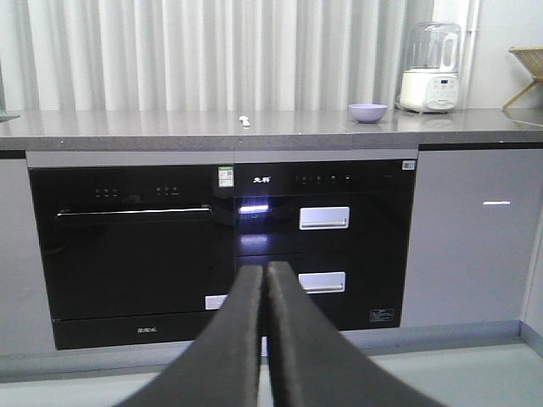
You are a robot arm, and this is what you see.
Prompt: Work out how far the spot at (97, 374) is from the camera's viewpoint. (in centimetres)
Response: 144.3 centimetres

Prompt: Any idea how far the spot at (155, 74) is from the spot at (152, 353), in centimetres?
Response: 112.3 centimetres

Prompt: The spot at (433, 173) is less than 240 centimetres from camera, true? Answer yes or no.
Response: Yes

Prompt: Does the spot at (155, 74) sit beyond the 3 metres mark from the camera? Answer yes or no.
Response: No

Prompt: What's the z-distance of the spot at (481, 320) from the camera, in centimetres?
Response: 156.3 centimetres

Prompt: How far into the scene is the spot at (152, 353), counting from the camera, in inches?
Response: 56.8 inches

